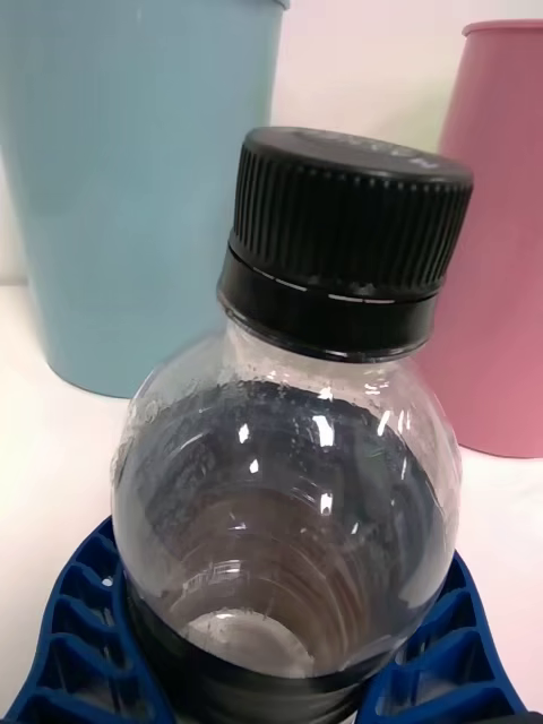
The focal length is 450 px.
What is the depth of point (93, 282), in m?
0.24
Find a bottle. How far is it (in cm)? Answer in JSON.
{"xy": [277, 511], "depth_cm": 7.5}
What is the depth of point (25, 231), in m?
0.25
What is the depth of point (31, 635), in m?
0.16
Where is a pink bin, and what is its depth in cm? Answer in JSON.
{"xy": [485, 355], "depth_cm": 25.5}
